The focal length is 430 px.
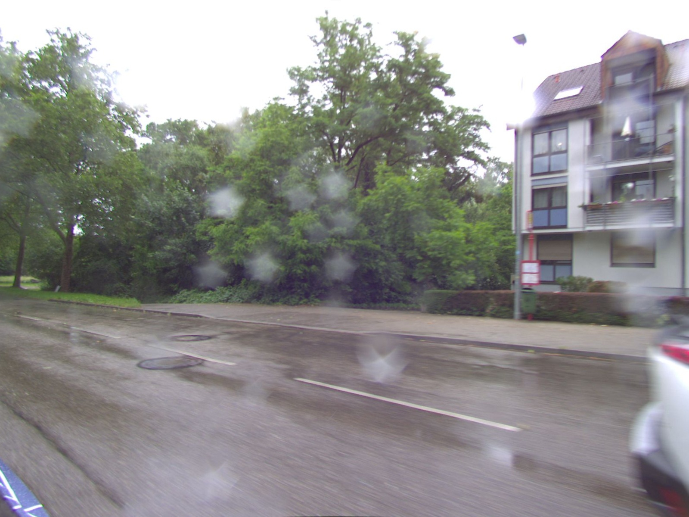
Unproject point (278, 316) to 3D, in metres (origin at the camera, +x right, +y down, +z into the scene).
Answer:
(-2.47, 2.09, 16.04)

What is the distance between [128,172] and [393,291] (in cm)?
2205

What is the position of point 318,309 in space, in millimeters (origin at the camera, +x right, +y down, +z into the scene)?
(-1116, 2106, 18322)

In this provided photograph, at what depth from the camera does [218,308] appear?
18.7 metres

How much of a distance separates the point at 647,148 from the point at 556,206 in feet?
14.4

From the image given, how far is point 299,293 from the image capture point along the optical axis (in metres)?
19.2

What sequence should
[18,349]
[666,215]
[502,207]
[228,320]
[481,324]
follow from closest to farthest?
[18,349] → [481,324] → [228,320] → [666,215] → [502,207]

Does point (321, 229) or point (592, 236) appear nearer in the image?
point (321, 229)

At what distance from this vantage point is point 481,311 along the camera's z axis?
47.7 feet

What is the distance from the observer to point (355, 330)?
1213 cm

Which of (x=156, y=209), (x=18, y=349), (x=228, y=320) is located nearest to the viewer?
(x=18, y=349)

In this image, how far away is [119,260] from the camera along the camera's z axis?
46.0 meters

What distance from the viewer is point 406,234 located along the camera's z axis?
1637 centimetres

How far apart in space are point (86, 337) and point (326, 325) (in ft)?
20.6

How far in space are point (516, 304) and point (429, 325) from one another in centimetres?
360

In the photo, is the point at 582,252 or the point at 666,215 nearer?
the point at 666,215

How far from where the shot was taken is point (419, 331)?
1127 centimetres

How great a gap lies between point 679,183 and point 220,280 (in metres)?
23.2

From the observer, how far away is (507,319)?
1408cm

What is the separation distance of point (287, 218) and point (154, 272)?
13.0 meters

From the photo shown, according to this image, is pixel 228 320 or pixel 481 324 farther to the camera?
pixel 228 320

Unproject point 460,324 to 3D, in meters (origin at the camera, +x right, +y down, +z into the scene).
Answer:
(3.48, 1.92, 12.93)

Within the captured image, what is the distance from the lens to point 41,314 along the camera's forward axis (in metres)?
17.0
